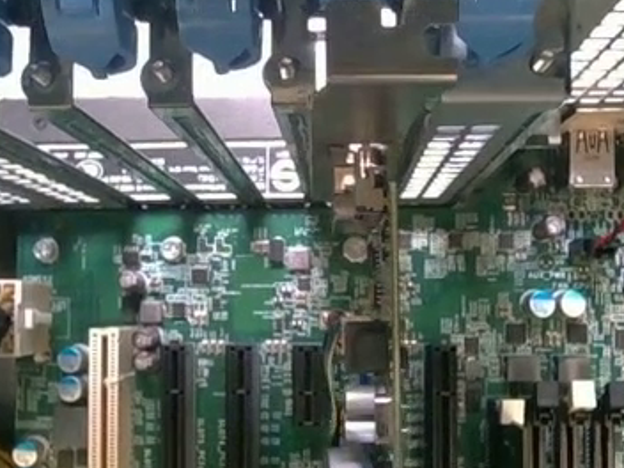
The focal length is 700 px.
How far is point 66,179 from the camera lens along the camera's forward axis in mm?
183

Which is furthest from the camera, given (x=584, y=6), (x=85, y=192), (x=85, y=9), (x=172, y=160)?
(x=85, y=192)

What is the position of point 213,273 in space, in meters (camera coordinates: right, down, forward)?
(-0.031, 0.013, 0.223)

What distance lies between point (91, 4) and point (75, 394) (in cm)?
14.6

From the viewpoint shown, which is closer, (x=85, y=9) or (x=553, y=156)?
(x=85, y=9)

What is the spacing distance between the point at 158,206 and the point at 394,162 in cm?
9.2

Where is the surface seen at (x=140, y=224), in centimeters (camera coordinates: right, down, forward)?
(-5.5, -0.3, 22.6)

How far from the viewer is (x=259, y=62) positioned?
0.11 meters

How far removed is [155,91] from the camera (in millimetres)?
117

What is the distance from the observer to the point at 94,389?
207 mm

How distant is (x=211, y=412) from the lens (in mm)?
217

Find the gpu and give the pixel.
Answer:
(392, 383)

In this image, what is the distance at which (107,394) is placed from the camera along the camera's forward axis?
0.677ft

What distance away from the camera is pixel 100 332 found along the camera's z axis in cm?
20.8

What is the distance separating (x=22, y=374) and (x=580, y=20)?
18.9 centimetres

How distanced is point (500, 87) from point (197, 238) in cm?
13.2

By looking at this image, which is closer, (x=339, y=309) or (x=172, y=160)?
(x=172, y=160)

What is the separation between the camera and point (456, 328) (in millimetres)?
217
